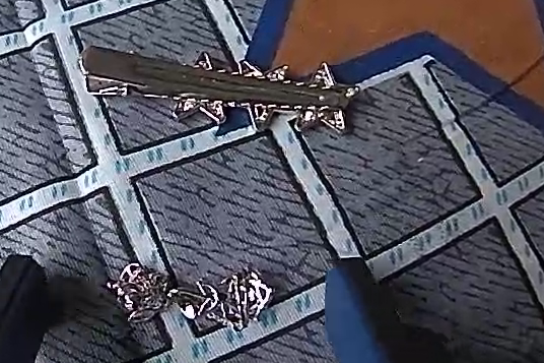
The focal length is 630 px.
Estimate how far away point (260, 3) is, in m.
0.161
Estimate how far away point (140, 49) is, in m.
0.152
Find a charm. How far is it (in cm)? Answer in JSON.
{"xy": [141, 288], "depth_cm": 12.6}
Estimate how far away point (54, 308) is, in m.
0.122
